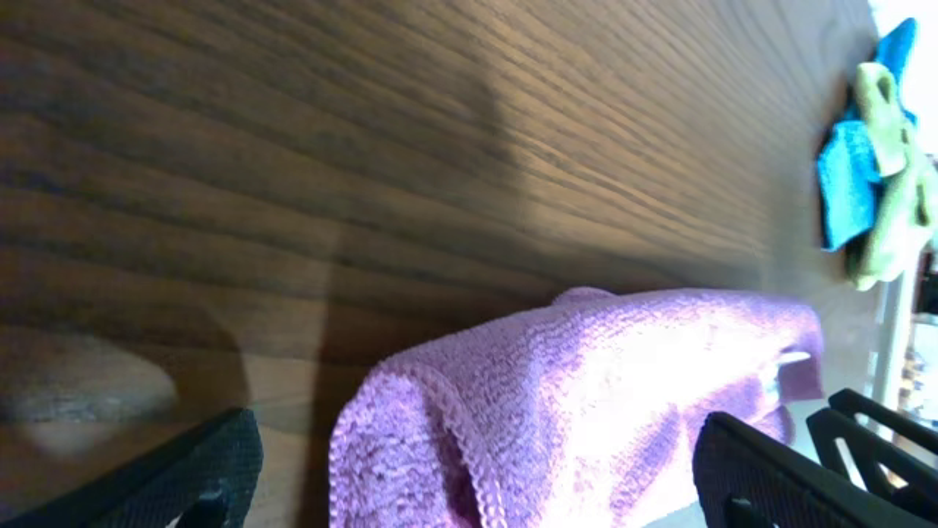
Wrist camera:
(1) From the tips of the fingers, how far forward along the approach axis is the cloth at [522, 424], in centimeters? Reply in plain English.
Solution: I'd say 0.8 centimetres.
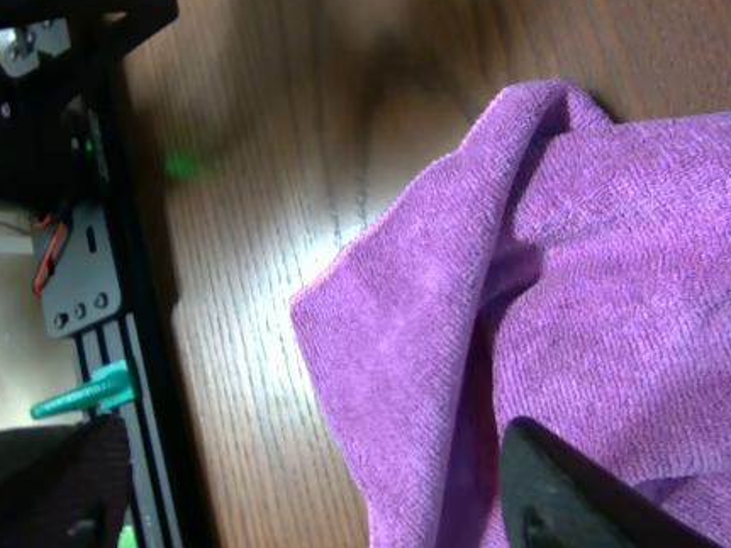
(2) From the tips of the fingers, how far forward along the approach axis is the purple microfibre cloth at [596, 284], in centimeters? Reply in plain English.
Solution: I'd say 8.6 centimetres.
